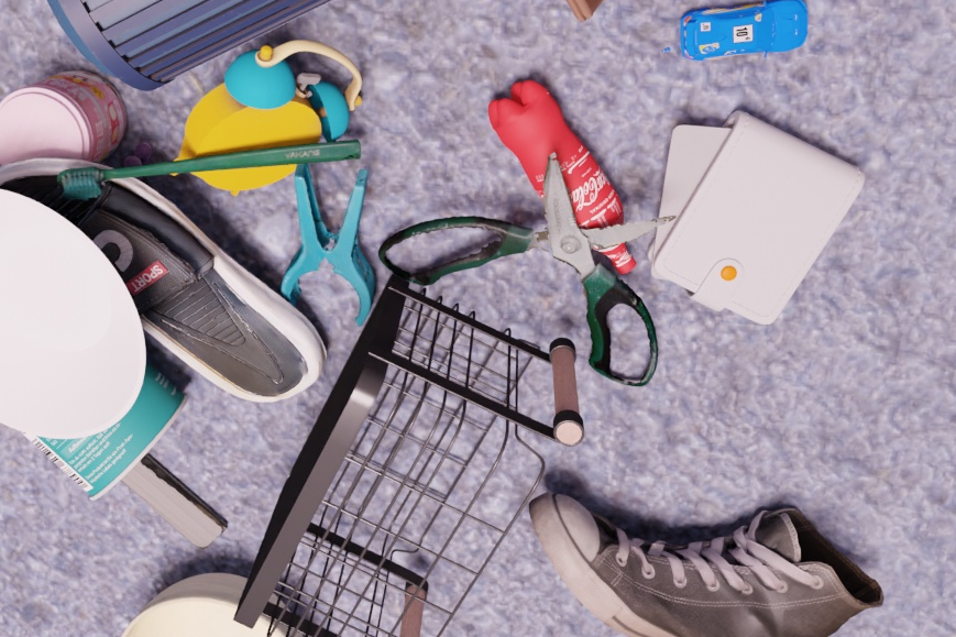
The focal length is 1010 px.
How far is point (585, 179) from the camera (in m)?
0.626
